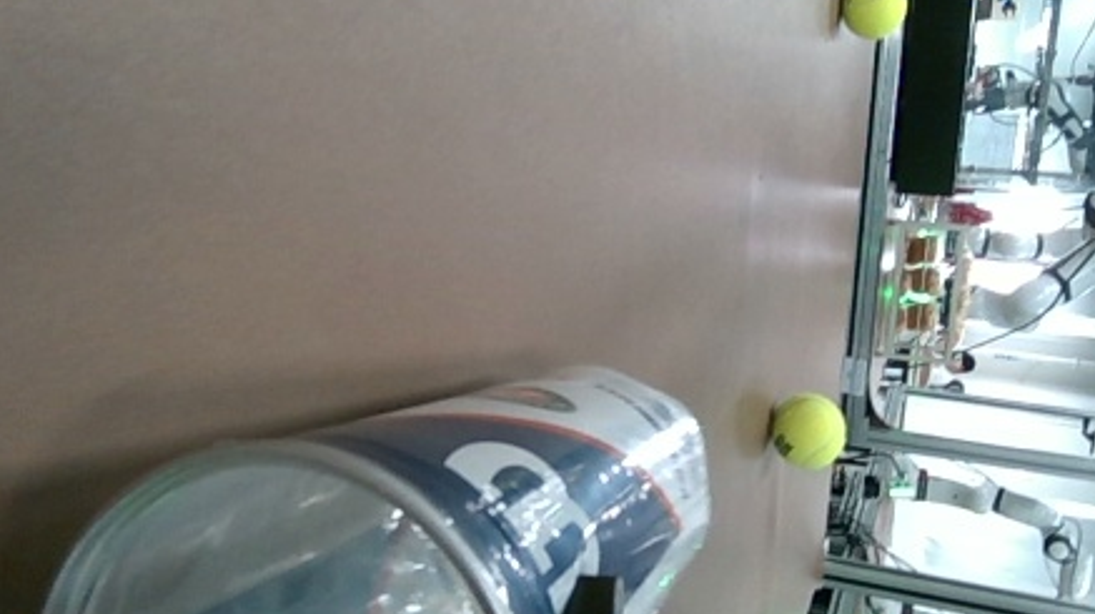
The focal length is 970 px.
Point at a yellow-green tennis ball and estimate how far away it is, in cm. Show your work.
Pixel: (805, 427)
Endpoints: (809, 394), (809, 467)
Apparent span = 467 - 394 = 73 px
Real span ≈ 6.5 cm
Depth = focal length * real span / apparent span = 970 * 6.5 / 73 = 86.4 cm
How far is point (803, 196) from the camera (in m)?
0.919
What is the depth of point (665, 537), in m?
0.219
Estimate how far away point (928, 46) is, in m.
1.956
